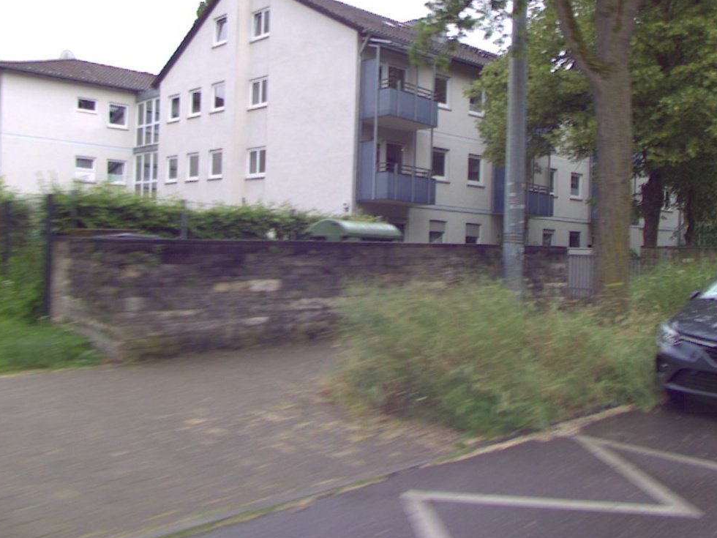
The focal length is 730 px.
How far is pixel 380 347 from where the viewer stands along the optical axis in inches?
284

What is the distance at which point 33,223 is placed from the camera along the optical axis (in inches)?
418

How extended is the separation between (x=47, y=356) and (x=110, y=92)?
30.4 m

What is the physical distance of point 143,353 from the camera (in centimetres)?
829

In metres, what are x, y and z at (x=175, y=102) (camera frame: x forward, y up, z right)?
(37.76, 8.55, -9.79)

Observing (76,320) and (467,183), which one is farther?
(467,183)

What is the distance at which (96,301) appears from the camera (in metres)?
8.59

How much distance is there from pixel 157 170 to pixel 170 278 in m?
27.1

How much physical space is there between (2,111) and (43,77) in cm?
249

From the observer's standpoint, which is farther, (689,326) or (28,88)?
(28,88)

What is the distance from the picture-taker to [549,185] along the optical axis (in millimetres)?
32264

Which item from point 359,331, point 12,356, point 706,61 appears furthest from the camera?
point 706,61

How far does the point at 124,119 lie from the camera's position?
118ft

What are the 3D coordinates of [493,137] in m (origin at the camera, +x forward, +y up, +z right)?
(20.72, 3.60, 3.79)

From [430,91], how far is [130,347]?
64.9 feet

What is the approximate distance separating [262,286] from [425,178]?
17283 mm

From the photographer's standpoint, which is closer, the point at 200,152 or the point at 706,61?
the point at 706,61

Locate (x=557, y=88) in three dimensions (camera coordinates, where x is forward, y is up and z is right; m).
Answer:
(18.65, 4.43, 5.01)

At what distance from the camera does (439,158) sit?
3105 centimetres

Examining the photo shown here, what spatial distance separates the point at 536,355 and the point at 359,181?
18.4 meters

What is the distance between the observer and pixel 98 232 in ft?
32.9

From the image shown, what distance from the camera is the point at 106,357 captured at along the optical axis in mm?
8192

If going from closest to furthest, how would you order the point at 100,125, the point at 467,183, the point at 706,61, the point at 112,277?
the point at 112,277 < the point at 706,61 < the point at 467,183 < the point at 100,125
